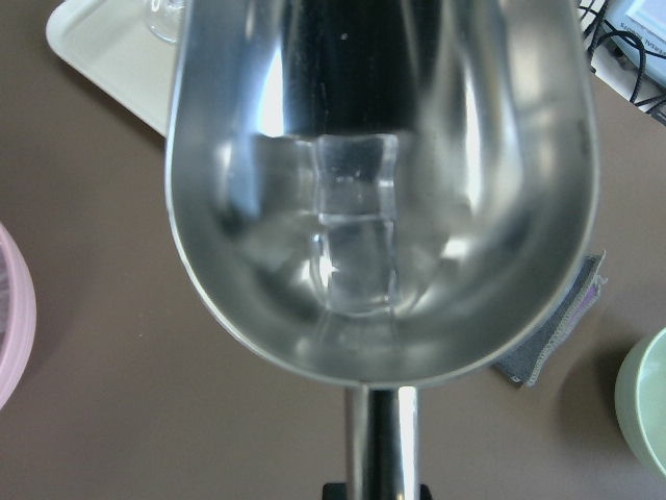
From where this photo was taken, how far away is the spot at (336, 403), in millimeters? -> 363
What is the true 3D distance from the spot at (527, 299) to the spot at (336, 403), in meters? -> 0.262
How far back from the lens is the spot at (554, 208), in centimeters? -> 13.2
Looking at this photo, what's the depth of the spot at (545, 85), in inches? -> 5.3
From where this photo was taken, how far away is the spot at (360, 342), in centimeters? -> 12.3
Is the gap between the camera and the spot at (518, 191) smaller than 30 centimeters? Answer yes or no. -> Yes
